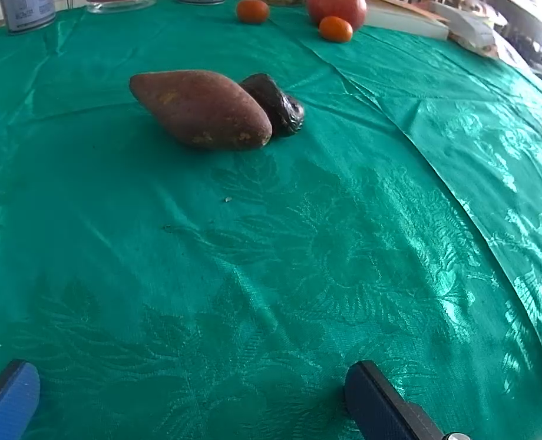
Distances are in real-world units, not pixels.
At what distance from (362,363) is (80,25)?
40.2 centimetres

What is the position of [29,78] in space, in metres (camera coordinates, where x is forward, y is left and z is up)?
(0.224, 0.180, 0.119)

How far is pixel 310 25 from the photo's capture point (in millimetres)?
370

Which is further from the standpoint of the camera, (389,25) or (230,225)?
(389,25)

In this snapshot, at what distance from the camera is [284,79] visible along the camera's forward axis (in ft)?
0.833

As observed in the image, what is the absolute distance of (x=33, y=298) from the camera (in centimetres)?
11.1

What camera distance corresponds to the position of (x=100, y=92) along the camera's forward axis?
0.213 m

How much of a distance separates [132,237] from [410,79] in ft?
0.956

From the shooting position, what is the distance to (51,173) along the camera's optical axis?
15.5 cm

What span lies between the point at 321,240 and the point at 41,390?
12.2 cm

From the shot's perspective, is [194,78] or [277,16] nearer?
[194,78]

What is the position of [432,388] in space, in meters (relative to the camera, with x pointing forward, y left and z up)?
(0.116, -0.063, -0.059)

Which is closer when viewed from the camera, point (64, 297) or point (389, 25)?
point (64, 297)

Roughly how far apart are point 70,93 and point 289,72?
160 mm

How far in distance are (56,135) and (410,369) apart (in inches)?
8.23

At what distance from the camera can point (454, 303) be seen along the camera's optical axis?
14.4 cm

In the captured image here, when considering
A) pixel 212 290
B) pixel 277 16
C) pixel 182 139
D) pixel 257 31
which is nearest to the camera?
pixel 212 290

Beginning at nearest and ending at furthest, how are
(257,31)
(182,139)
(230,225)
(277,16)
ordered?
(230,225), (182,139), (257,31), (277,16)

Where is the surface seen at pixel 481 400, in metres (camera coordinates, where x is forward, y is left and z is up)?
(0.115, -0.089, -0.066)

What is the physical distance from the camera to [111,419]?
0.090 metres

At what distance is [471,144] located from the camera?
24.8 cm

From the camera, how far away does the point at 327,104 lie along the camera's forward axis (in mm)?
237

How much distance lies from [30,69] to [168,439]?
11.63 inches
